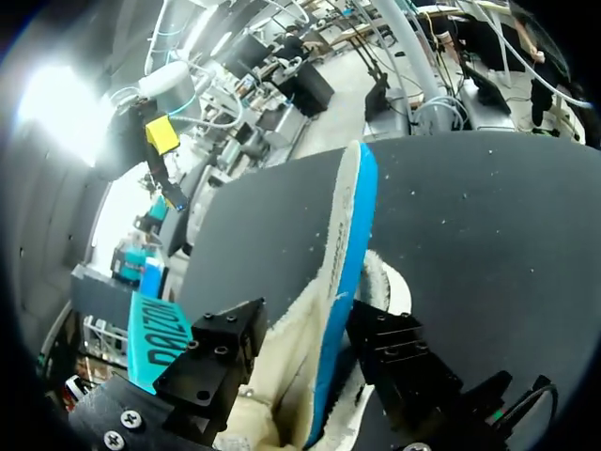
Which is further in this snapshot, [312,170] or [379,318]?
[312,170]

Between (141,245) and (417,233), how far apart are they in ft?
19.755

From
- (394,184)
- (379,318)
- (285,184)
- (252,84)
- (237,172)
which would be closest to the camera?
(379,318)

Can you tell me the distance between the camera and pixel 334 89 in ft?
6.454

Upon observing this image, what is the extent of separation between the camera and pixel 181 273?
1073 mm

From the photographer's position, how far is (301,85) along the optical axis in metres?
1.620

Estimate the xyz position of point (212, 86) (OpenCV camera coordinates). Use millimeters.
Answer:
(-908, -1399, 1386)

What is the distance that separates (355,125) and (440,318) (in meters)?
1.664

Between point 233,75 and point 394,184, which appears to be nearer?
point 394,184

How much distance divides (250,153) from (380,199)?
2.306 metres

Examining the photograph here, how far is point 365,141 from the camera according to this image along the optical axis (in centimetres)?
89.4

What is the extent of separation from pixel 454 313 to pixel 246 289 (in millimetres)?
272

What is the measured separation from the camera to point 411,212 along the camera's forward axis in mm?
168

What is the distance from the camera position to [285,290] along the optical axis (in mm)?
236

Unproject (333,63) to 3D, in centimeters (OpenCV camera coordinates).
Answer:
(46.5, -284.2, 244.7)

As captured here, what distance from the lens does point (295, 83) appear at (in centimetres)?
161.2

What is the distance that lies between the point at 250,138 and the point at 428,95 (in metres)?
1.980

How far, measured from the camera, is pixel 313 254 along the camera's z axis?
0.229 m

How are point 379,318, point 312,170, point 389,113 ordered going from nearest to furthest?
point 379,318 < point 312,170 < point 389,113

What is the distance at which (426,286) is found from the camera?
136 mm

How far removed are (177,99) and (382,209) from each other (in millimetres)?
431

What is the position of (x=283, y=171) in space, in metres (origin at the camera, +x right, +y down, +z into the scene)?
(-0.043, -0.110, 0.353)

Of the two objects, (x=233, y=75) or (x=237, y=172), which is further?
(x=237, y=172)
